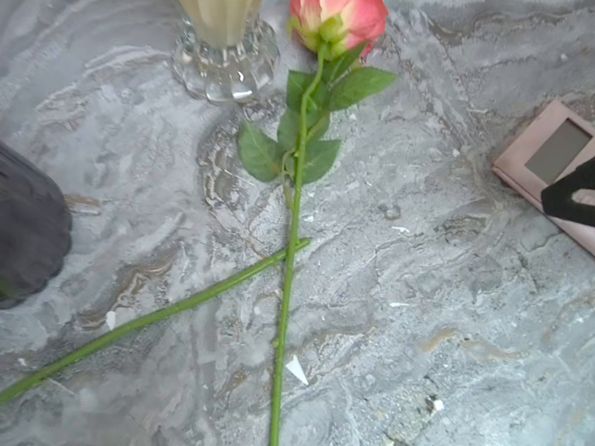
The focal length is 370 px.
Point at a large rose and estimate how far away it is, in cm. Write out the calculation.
Position in the image: (339, 10)
Endpoints: (290, 5), (387, 9)
Size in the image = sqrt((387 - 290)^2 + (9 - 5)^2) = 97 px
True size: about 7.3 cm
Distance from the camera = focal length * true size / size in the image = 370 * 7.3 / 97 = 27.8 cm
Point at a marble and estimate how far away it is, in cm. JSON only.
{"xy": [580, 437], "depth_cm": 23.7}
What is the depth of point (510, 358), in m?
0.25
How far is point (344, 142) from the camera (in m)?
0.30
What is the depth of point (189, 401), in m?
0.24
